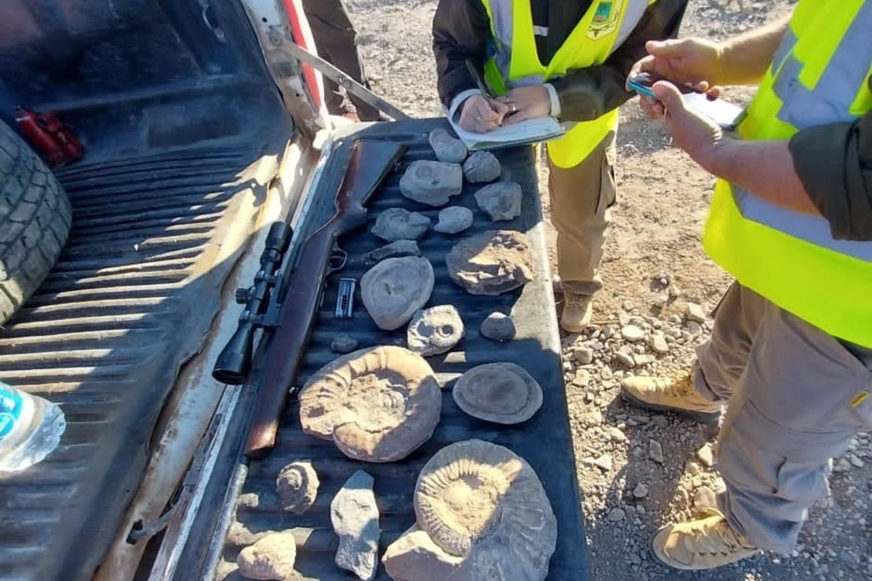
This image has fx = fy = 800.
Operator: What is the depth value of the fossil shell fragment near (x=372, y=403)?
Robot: roughly 153.4 centimeters
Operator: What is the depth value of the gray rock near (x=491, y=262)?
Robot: roughly 171.7 centimeters
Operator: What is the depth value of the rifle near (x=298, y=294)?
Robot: roughly 173.9 centimeters
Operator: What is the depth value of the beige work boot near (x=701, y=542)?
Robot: roughly 178.3 centimeters
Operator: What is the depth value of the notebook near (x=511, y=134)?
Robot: roughly 175.5 centimeters
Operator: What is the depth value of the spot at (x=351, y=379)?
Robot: roughly 157.9 centimeters
